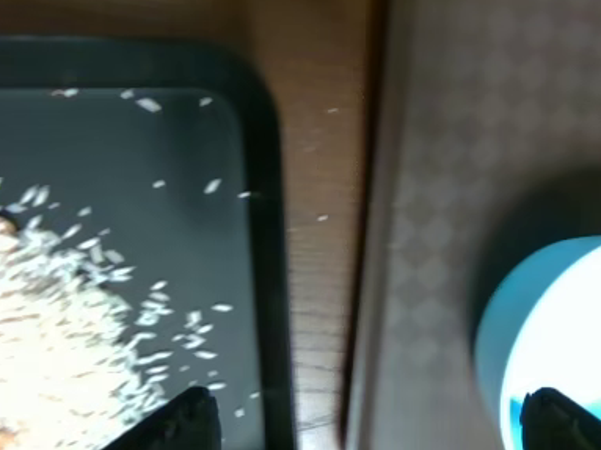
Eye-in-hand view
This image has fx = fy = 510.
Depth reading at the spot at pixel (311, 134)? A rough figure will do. 20 cm
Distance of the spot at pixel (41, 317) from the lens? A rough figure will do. 19 cm
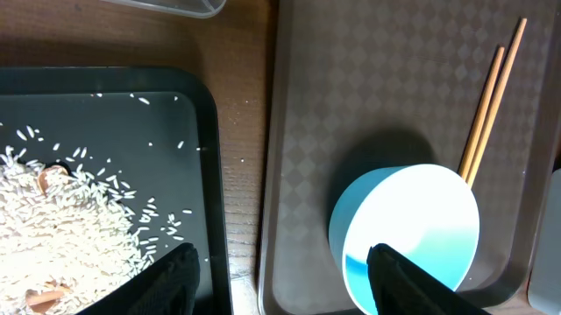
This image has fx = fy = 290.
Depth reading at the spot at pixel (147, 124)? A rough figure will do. 18 cm
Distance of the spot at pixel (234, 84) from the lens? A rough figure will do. 20 cm
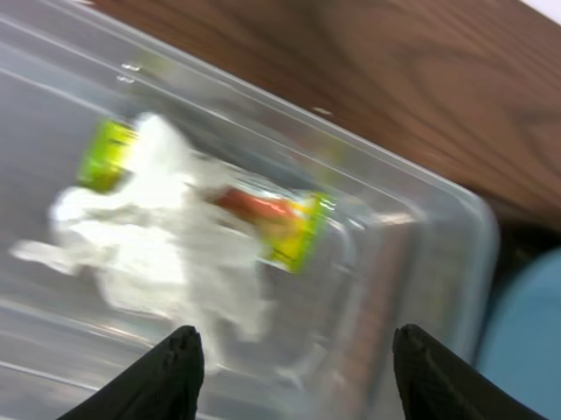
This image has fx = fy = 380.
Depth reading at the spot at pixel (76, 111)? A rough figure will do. 22 cm
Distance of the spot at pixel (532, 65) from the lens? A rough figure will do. 31 cm
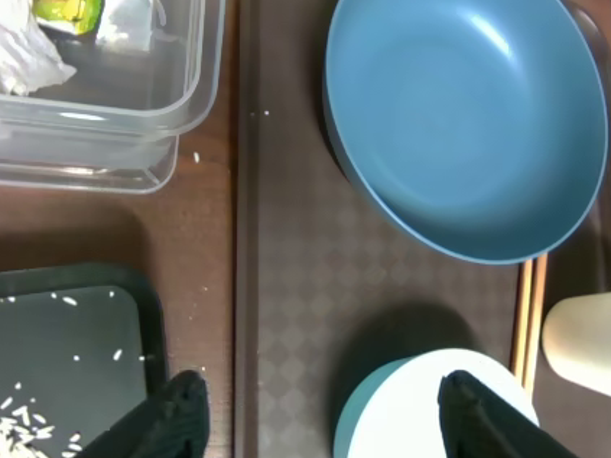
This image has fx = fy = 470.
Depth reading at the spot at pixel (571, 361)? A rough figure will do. 29 cm
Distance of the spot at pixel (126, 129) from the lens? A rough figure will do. 17 cm
